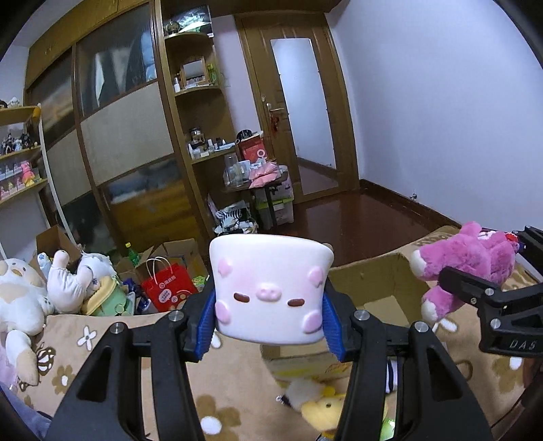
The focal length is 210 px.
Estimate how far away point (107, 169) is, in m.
1.030
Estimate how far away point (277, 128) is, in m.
1.728
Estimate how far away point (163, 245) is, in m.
1.244
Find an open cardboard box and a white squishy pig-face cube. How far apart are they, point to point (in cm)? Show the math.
Open cardboard box: pixel (384, 282), depth ≈ 32.9 cm
White squishy pig-face cube: pixel (270, 288), depth ≈ 8.5 cm
Difference in the image plane ≈ 22.4 cm
Depth difference = 32.9 - 8.5 = 24.4 cm
Distance = sqrt(difference in the image plane^2 + depth difference^2) = sqrt(22.4^2 + 24.4^2) = 33.1 cm
